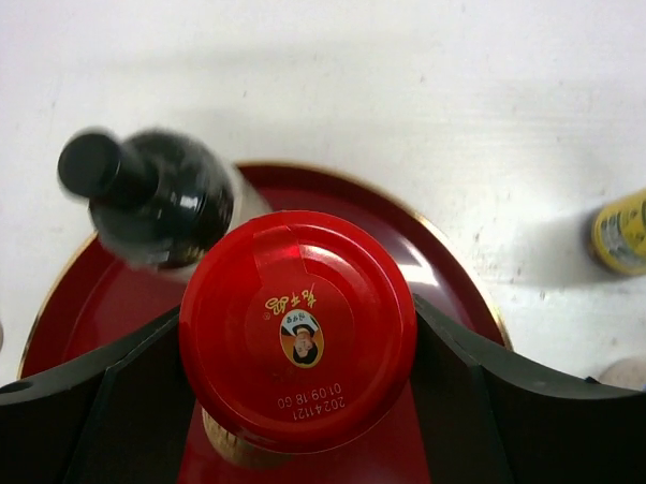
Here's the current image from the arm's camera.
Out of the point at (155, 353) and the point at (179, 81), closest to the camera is the point at (155, 353).
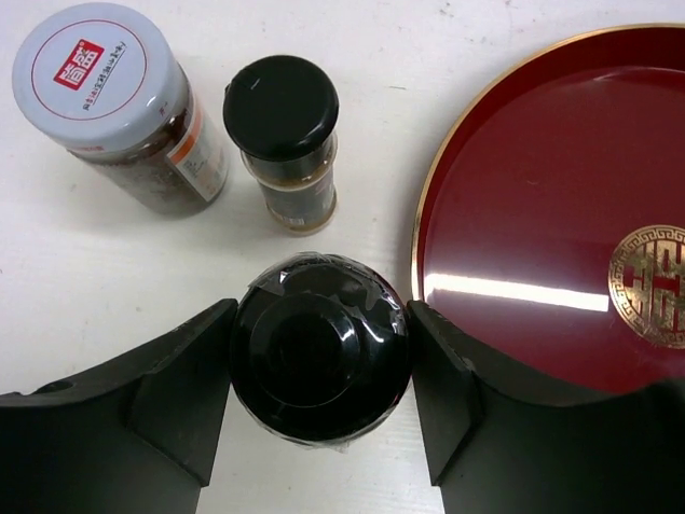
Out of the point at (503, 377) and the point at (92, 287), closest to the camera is the point at (503, 377).
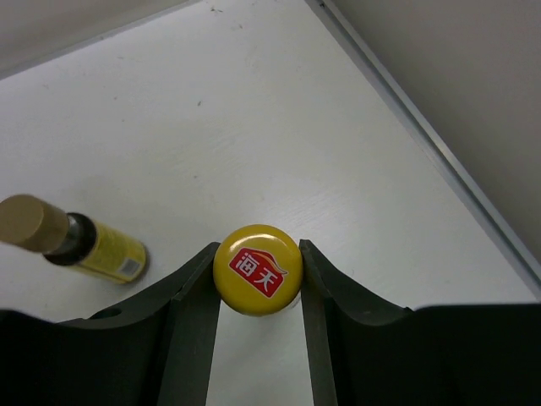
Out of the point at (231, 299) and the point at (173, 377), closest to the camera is the point at (173, 377).
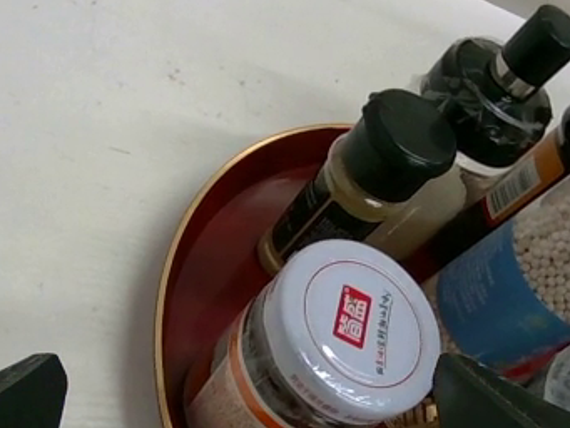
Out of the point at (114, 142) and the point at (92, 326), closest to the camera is the point at (92, 326).
